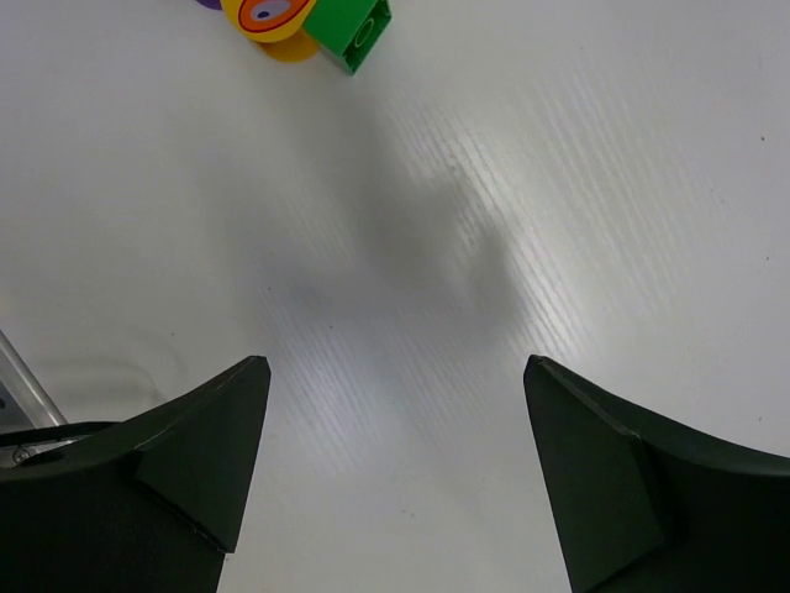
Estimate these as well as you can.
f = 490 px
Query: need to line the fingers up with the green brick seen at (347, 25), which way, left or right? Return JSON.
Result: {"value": "left"}
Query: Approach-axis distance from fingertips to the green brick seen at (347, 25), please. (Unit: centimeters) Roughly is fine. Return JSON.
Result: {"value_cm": 13}
